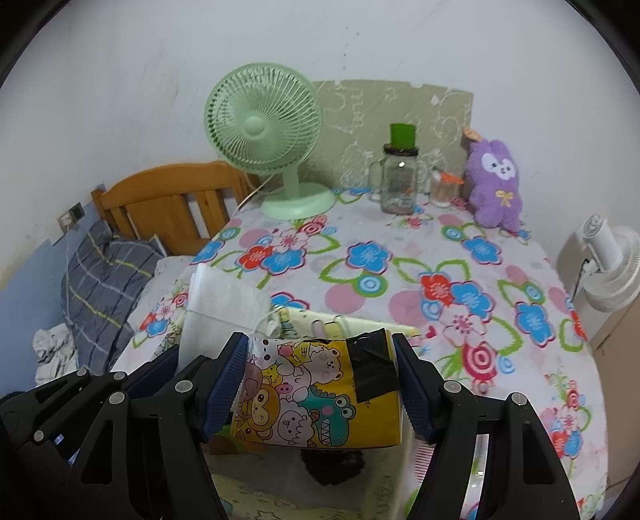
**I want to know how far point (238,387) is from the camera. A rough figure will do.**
4 inches

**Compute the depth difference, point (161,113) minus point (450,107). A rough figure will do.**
5 inches

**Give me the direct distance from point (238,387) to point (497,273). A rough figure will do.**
16 inches

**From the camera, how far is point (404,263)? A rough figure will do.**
15 inches

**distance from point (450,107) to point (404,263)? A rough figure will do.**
16 inches

